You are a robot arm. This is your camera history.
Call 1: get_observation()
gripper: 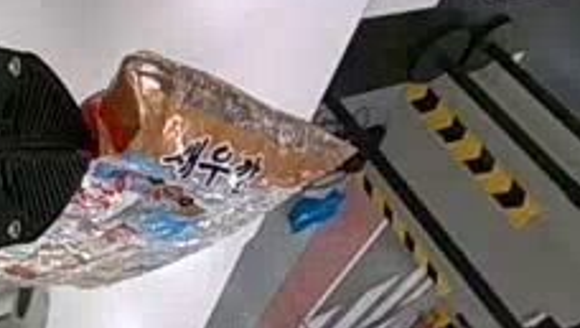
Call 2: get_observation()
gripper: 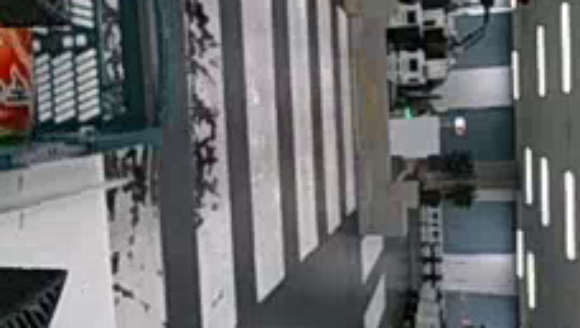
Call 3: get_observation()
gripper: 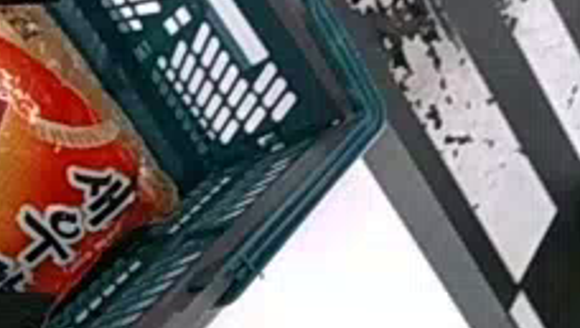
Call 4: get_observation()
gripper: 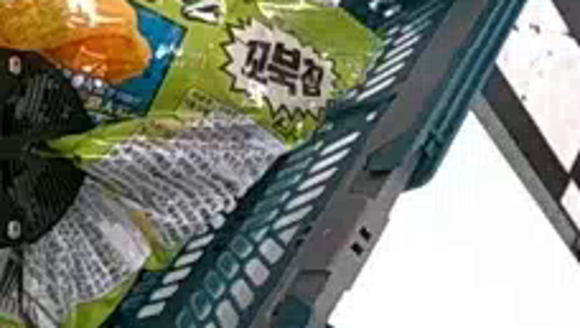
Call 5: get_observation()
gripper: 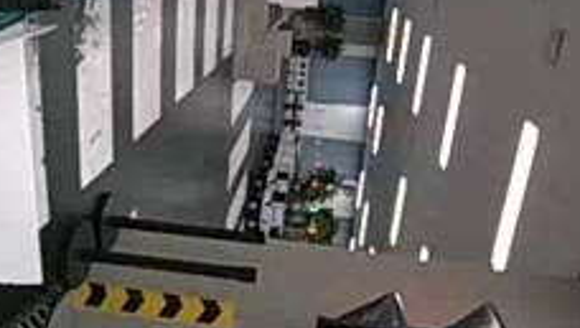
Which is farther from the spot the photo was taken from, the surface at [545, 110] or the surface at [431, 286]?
It's the surface at [545, 110].

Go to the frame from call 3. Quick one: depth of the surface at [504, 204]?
The depth is 1.93 meters.

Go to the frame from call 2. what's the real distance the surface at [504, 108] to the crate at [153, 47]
Estimated: 14.19 meters.

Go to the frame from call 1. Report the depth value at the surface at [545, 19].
I'd say 2.95 meters.

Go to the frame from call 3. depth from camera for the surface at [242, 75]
Somewhere near 0.30 meters.

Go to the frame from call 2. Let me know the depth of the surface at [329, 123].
5.27 meters or so.

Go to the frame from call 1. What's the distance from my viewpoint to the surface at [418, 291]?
Depth: 8.59 meters.

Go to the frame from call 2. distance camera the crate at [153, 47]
It's about 0.48 meters away.

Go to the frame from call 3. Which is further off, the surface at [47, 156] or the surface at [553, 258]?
The more distant is the surface at [553, 258].

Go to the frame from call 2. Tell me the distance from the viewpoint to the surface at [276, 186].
It's about 3.67 meters away.

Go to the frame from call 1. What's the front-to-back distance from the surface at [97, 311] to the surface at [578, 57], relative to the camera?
It's 2.82 meters deeper.

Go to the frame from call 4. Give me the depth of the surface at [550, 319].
Around 0.46 meters.

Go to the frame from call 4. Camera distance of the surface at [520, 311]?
The camera is 0.44 meters from the surface at [520, 311].

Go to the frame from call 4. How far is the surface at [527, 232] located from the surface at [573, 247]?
I get 1.56 meters.

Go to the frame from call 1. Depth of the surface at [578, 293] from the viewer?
It's 2.25 meters away.

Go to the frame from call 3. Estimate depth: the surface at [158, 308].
0.20 meters, roughly.

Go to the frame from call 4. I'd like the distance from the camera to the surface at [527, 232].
Estimated at 0.46 meters.

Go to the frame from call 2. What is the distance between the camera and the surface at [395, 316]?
Close to 9.97 meters.

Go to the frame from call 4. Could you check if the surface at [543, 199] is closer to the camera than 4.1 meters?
yes

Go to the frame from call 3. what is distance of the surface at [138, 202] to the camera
The camera is 0.26 meters from the surface at [138, 202].

